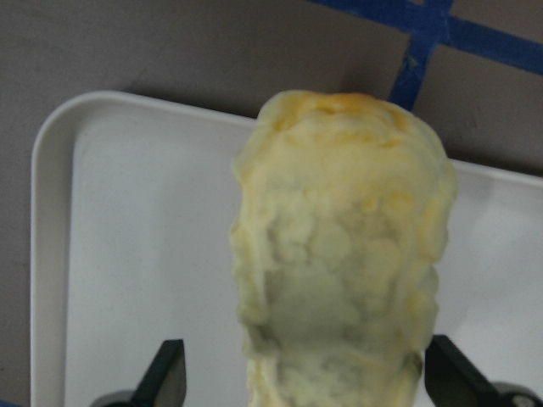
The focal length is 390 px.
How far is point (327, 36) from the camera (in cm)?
14.5
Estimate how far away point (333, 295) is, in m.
0.12
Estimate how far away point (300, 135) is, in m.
0.11
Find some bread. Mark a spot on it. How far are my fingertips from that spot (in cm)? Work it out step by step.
Where the fingertips would meet: pixel (302, 345), depth ~ 16.0 cm
Bread: pixel (348, 181), depth ~ 10.8 cm
Forward = object depth - fingertip depth = 10.8 - 16.0 = -5.2 cm
Right of the fingertips ~ 0.9 cm
Down from the fingertips ~ -6.4 cm
Total distance = sqrt(forward**2 + right**2 + down**2) = sqrt((-5.2)**2 + 0.9**2 + (-6.4)**2) = 8.3 cm
